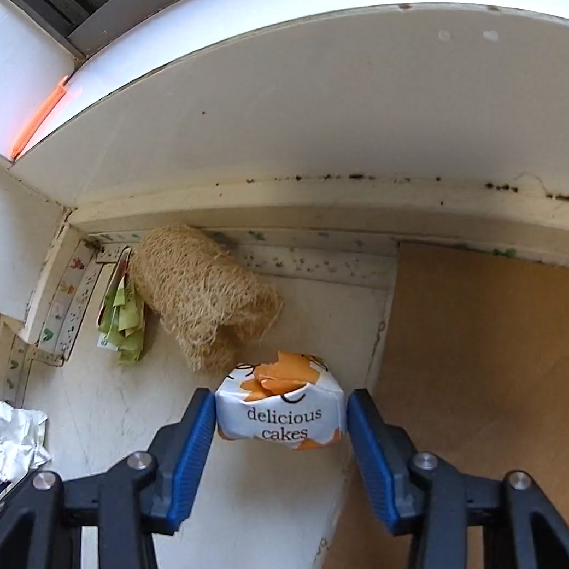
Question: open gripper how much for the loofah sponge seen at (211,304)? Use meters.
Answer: Approx. 0.043 meters.

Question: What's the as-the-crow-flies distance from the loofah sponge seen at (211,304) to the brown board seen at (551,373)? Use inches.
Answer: Approx. 5.6 inches.

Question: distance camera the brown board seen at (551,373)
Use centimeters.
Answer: Approx. 10.1 centimeters.

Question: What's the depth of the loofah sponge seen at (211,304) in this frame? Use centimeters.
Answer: Approx. 13.3 centimeters.

